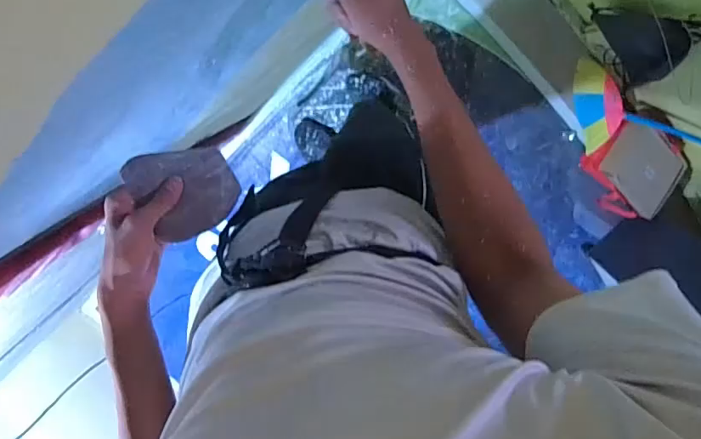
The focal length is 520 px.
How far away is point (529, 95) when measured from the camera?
195.9 centimetres

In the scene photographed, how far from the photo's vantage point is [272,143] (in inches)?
78.84

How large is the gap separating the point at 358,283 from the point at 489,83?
68.69 inches

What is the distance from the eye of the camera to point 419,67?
467mm

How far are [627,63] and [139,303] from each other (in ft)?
5.54

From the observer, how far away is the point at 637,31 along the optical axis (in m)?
1.33

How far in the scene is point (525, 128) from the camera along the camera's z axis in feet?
6.55

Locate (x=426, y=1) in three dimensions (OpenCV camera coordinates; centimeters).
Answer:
(30.1, -82.9, 186.9)

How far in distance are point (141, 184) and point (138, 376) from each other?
0.19 meters

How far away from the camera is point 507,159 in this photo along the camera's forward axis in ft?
6.73

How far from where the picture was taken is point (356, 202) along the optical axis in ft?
1.66

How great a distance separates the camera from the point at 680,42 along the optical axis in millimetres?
1136

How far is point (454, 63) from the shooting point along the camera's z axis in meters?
1.95

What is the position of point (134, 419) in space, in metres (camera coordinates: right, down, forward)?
(-0.196, 0.190, 0.431)

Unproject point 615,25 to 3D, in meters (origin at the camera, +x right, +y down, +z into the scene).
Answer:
(0.887, -0.617, 1.475)
